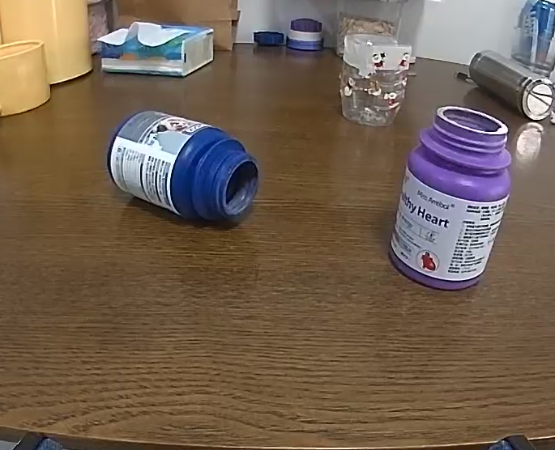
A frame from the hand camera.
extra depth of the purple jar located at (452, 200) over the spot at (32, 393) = 50 mm
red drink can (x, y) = Not visible
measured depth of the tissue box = 622 mm
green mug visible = False
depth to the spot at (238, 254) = 309 mm
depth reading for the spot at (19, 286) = 273 mm
